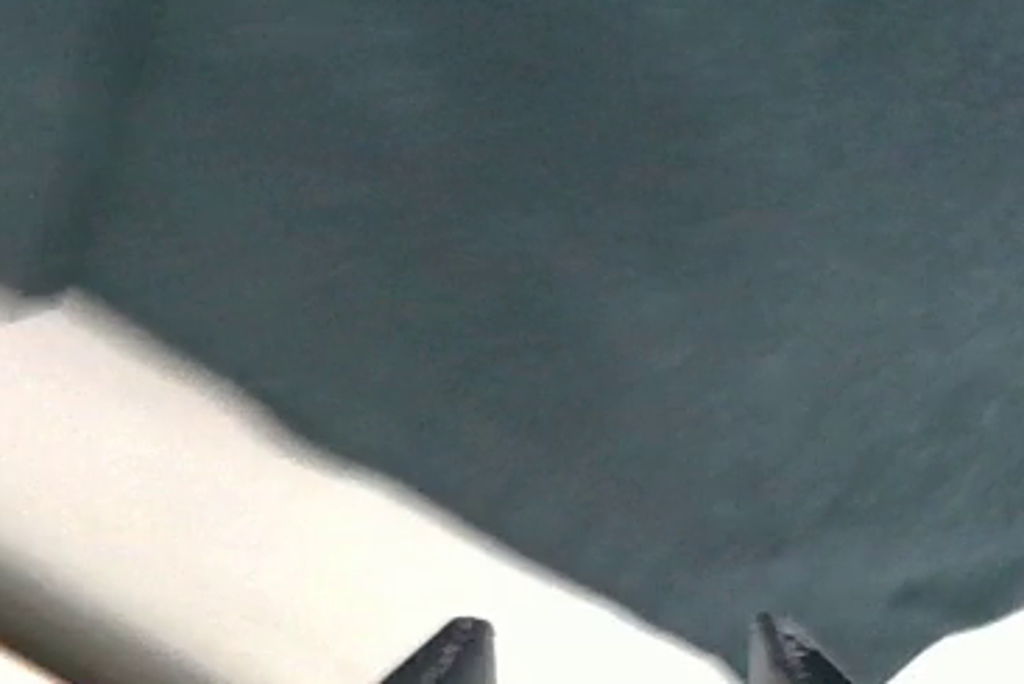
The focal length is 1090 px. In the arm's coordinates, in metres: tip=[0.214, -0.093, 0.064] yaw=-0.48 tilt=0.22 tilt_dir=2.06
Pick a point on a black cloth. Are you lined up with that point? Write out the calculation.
Black cloth: pixel (682, 166)
Going straight down, the gripper lands at: (681, 381)
Error right in the picture ≈ -0.001 m
Error up in the picture ≈ 0.041 m
Picture right, in the arm's axes = (cos(yaw), sin(yaw)) = (cos(-0.48), sin(-0.48)) = (0.887, -0.462)
Picture up, in the arm's axes = (-sin(yaw), cos(yaw)) = (0.462, 0.887)
Move = error right × picture right + error up × picture up = -0.001 × (0.887, -0.462) + 0.041 × (0.462, 0.887) = (0.018, 0.037) m
Goal = tip + move = (0.214, -0.093) + (0.018, 0.037) = (0.232, -0.056) m
Distance to move = √(0.018² + 0.037²) = 0.041 m
Lined up (within 0.02 m)? 0.041 ≥ 0.02, so no
